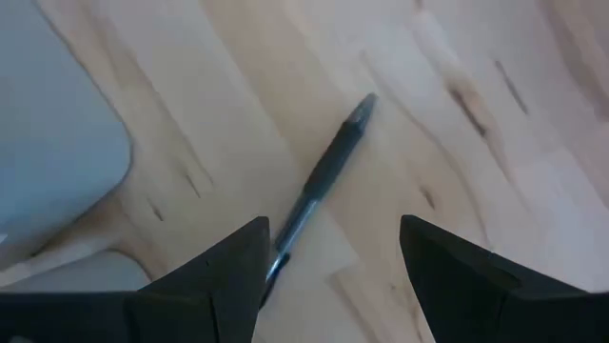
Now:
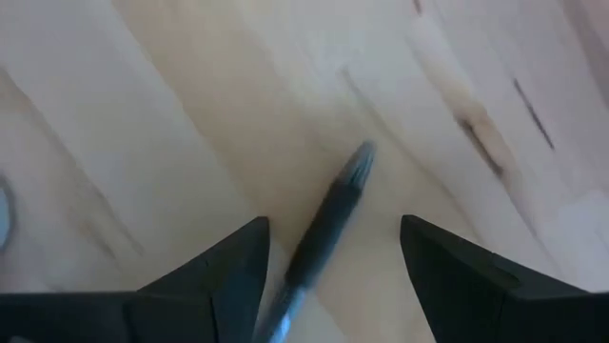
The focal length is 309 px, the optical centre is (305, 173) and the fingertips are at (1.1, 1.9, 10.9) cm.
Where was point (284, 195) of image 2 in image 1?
[309, 135]
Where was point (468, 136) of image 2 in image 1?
[457, 104]
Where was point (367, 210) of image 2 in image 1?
[373, 152]
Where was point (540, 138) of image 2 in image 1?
[517, 107]
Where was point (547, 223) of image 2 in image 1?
[522, 175]
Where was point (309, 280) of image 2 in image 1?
[322, 195]
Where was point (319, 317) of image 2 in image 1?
[329, 229]
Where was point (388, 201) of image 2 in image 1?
[391, 147]
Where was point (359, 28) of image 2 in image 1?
[374, 22]
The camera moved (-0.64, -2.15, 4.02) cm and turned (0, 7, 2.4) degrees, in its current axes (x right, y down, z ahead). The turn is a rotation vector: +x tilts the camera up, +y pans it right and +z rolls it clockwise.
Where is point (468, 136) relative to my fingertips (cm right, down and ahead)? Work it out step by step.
Same point in image 1: (457, 104)
Lens distortion: small
Without the rotation = (457, 104) rotated by (0, -7, -2.4) degrees = (410, 102)
Parallax in x = 410 - 468 = -58 px
Pixels from centre = 410 - 305 = 105 px
Depth = (focal length * move right - pixels from centre * move ahead) / parallax = (309 * (-0.64) - 105 * 4.02) / (-58) = (-197.76 - 422.1) / (-58) = -619.86 / (-58) = 10.7 cm
Right of the camera = (x - centre x) * depth / focal length = (468 - 305) * 10.7 / 309 = 5.6 cm
Down from the camera = (y - centre y) * depth / focal length = (136 - 173) * 10.7 / 309 = -1.3 cm
Offset = (right, down, depth) - fingertips = (5.6, -1.3, 10.7) - (1.1, 1.9, 10.9) = (4.5, -3.2, -0.2) cm
Would closing now pinch that exact spot? no
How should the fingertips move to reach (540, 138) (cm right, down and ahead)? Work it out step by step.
Same point in image 1: (517, 107)
Lens distortion: small
Without the rotation = (517, 107) rotated by (0, -7, -2.4) degrees = (463, 104)
Parallax in x = 463 - 540 = -77 px
Pixels from centre = 463 - 305 = 158 px
Depth = (focal length * move right - pixels from centre * move ahead) / parallax = (309 * (-0.64) - 158 * 4.02) / (-77) = (-197.76 - 635.16) / (-77) = -832.92 / (-77) = 10.8 cm
Right of the camera = (x - centre x) * depth / focal length = (540 - 305) * 10.8 / 309 = 8.2 cm
Down from the camera = (y - centre y) * depth / focal length = (138 - 173) * 10.8 / 309 = -1.2 cm
Offset = (right, down, depth) - fingertips = (8.2, -1.2, 10.8) - (1.1, 1.9, 10.9) = (7.1, -3.1, -0.1) cm
Would closing now pinch that exact spot? no
